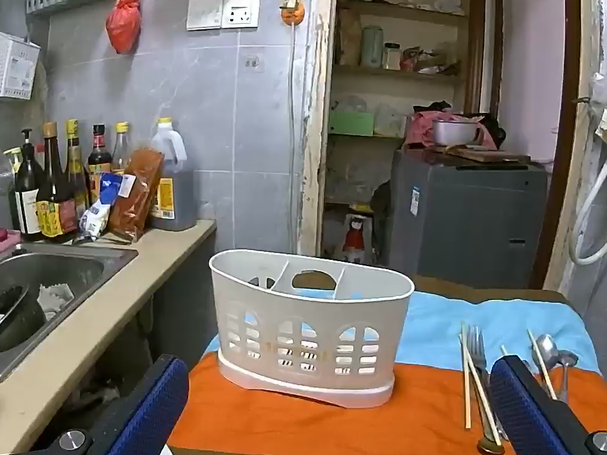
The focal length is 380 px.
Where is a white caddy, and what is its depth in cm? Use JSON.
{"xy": [312, 325], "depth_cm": 32.3}
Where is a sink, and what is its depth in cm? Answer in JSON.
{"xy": [65, 260], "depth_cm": 66.0}
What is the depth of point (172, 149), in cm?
77.1
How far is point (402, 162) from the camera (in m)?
1.501
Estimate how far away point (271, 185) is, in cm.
88.0
